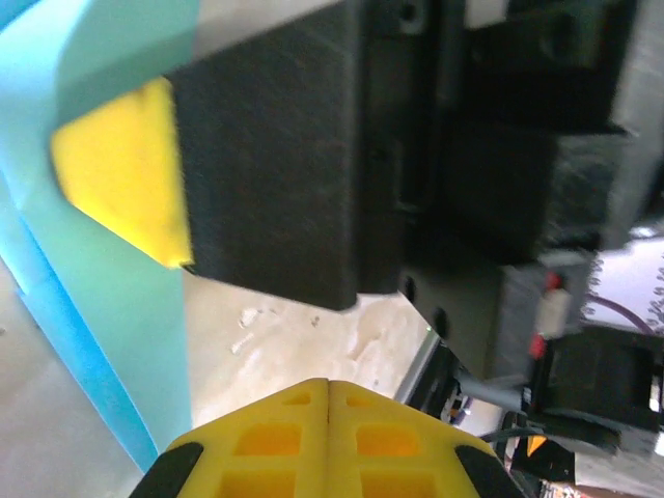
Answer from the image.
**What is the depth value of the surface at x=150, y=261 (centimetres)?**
Depth: 11.4 centimetres.

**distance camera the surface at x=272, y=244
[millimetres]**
Roughly 78 millimetres from the viewpoint.

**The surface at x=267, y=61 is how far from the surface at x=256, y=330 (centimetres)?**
Around 10.8 centimetres.

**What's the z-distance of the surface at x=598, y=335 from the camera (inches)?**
It's 11.4 inches away.

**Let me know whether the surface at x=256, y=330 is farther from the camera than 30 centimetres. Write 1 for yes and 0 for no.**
0

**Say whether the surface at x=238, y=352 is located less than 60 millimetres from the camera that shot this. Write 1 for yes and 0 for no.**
0

